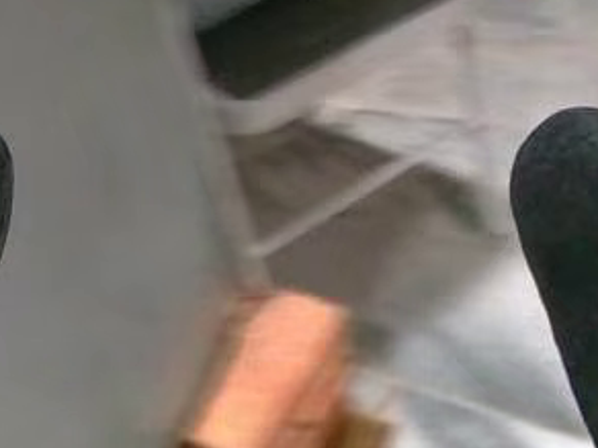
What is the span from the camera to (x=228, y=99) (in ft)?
2.755

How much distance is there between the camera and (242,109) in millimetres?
844

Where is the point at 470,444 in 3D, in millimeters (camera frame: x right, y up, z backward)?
(181, -235, -963)

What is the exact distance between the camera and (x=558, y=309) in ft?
0.327

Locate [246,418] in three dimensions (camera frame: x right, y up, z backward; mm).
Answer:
(-50, -178, -794)

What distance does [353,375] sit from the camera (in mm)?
1039

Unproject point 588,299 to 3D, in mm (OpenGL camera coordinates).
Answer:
(30, -8, -92)

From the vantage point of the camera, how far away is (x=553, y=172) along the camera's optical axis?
0.097 meters

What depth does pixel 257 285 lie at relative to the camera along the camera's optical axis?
2.758 ft

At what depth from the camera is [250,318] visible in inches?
34.36

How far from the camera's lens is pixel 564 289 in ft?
0.319

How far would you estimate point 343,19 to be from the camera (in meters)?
0.921
